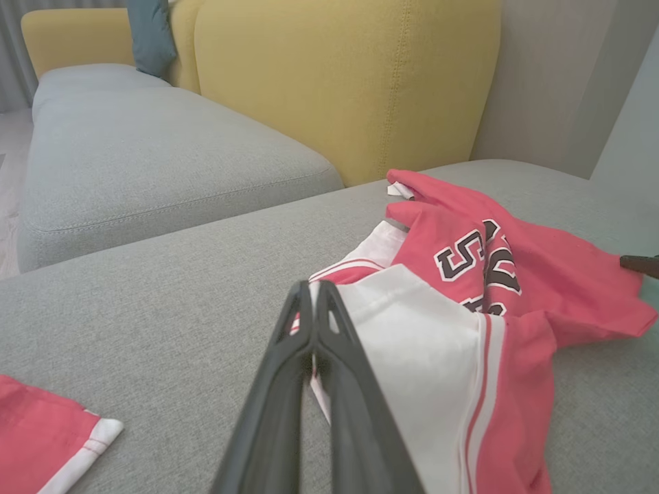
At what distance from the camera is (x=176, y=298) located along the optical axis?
0.845ft

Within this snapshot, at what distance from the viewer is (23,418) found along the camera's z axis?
6.37 inches

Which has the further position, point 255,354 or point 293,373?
point 255,354

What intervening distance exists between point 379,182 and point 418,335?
0.39 meters

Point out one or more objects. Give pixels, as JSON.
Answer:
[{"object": "cloth", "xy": [312, 296]}]

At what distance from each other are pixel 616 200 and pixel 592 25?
0.34m

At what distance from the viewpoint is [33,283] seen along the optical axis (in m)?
0.28

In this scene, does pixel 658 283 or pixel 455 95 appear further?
pixel 455 95

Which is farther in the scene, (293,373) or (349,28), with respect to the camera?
(349,28)

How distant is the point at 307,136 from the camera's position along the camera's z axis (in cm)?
81.2

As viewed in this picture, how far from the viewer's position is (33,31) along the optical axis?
6.286 ft

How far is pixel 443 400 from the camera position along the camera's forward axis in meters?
0.14

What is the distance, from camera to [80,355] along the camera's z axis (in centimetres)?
20.7

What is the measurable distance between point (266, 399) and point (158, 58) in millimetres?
1871

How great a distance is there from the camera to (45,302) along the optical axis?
0.840ft

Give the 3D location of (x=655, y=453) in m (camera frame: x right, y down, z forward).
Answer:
(0.190, 0.120, 0.186)

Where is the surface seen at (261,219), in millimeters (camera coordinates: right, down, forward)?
(-80, -32, 394)

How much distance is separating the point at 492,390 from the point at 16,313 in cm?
33.3
